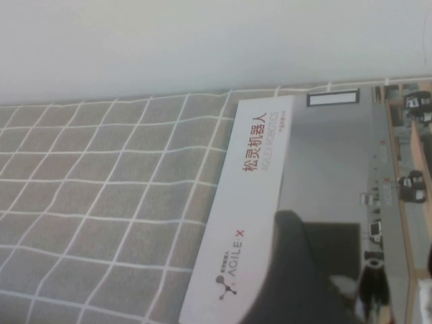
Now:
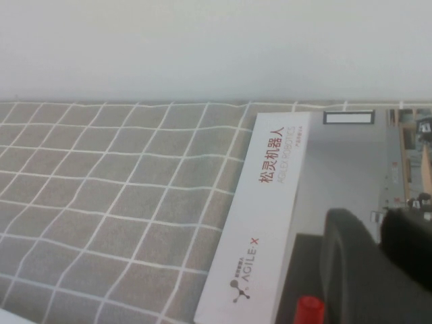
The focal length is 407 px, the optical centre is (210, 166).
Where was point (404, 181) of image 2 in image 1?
[394, 160]
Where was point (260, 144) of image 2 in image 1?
[243, 132]
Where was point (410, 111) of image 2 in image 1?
[396, 87]
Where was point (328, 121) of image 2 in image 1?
[311, 103]
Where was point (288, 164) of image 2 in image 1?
[272, 150]
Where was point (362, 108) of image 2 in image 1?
[346, 87]
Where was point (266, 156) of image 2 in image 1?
[249, 144]
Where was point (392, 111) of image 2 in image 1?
[377, 88]
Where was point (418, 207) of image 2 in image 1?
[409, 185]
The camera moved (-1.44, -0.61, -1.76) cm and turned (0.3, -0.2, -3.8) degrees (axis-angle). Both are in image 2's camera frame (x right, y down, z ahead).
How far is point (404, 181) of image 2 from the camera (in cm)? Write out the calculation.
In image 1: (394, 160)
Lens distortion: small
Corrected for the turn = (394, 160) rotated by (-0.3, 0.2, 3.8) degrees = (396, 174)
Shift in x = 396 - 404 = -8 px, too small to triangulate
Depth by eye ≈ 31.7 cm
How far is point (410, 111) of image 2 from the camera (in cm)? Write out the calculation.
In image 1: (396, 87)
Lens distortion: small
Corrected for the turn = (396, 87) rotated by (-0.3, 0.2, 3.8) degrees = (402, 102)
Shift in y = 102 - 111 = -9 px, too small to triangulate
Depth by eye ≈ 36.3 cm
